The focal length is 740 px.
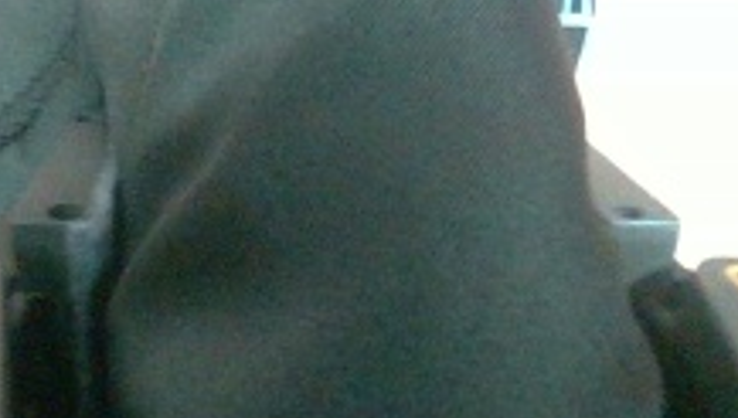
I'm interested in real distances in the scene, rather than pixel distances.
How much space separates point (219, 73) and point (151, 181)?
0.015 m

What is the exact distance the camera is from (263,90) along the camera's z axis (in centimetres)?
7.7

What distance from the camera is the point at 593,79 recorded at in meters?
0.142

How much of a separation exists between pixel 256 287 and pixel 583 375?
1.23 inches

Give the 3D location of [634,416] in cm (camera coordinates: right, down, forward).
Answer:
(2.4, 1.9, 7.0)

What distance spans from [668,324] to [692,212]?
0.217 feet

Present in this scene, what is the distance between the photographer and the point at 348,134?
0.076m

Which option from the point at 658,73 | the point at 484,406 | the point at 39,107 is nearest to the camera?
the point at 484,406

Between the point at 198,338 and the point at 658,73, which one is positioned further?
the point at 658,73

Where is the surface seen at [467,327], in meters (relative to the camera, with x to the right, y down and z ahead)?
(0.009, 0.011, 0.070)

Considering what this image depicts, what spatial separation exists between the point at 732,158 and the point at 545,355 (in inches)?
3.83

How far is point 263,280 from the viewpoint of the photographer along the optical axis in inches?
2.85

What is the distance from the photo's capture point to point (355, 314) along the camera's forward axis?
7.0 cm

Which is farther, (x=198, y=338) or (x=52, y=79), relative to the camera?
(x=52, y=79)

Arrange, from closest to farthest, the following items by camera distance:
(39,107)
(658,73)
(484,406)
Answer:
(484,406) < (39,107) < (658,73)

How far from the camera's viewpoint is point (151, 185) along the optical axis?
82 millimetres

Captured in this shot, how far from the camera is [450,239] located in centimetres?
7.3

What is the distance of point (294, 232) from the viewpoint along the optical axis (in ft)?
0.240

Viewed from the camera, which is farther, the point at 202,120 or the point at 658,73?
the point at 658,73

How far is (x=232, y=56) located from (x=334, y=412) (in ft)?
0.131

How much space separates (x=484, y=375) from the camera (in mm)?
69

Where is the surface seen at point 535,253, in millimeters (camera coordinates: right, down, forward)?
(16, 4, 74)
